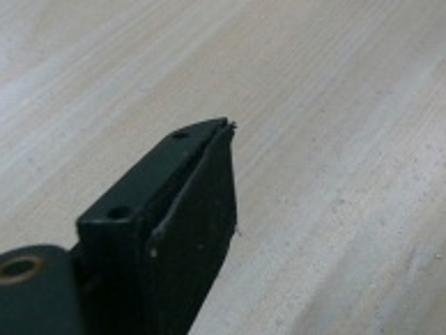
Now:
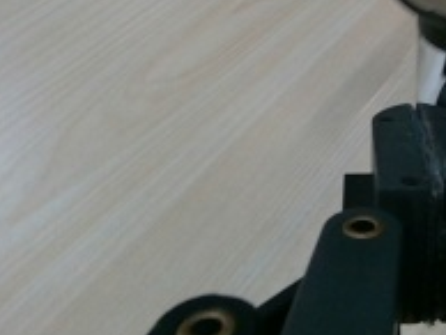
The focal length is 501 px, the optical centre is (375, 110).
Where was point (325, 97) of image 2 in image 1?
out of view
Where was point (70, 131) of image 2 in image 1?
out of view
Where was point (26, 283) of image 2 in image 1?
[8, 150]
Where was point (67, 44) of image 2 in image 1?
out of view
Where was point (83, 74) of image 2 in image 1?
out of view
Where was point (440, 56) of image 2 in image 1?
out of view
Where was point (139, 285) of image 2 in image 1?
[136, 154]
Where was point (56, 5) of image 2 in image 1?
out of view
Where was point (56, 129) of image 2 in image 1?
out of view
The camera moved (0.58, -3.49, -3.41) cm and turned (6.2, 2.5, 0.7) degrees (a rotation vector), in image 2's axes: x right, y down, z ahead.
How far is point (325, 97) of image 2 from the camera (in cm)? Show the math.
Same point in image 1: out of view, so can't triangulate
Estimated depth: about 25.3 cm
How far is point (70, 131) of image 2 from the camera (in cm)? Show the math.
Same point in image 1: out of view, so can't triangulate
Estimated depth: about 24.2 cm
